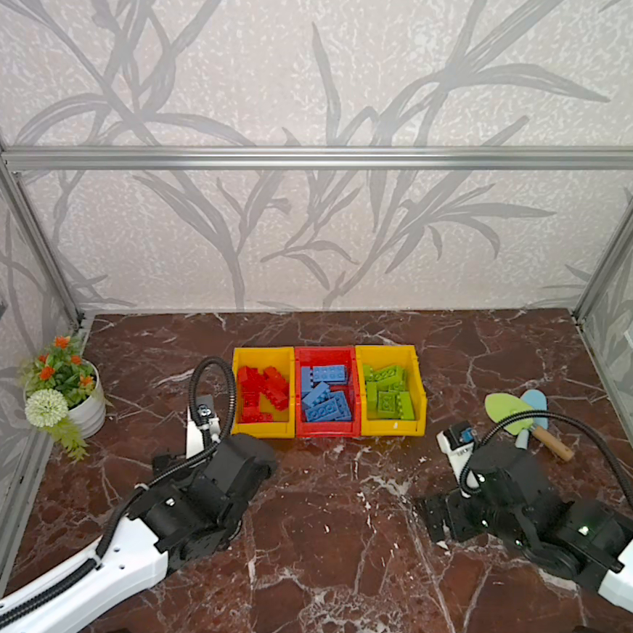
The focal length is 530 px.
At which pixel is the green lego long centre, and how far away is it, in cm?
(382, 402), 104.4 cm
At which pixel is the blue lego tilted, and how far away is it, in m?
(323, 403), 1.036 m
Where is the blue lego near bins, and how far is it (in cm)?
(320, 373), 107.8 cm
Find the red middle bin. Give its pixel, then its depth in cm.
(308, 357), 111.2 cm
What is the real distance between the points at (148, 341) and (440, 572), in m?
0.76
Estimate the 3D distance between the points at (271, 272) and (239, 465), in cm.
68.2
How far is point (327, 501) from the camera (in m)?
0.94
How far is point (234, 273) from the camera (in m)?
1.19
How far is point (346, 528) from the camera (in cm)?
91.1
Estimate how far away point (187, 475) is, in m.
0.62
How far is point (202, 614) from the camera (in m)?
0.83
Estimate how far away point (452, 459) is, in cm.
70.3
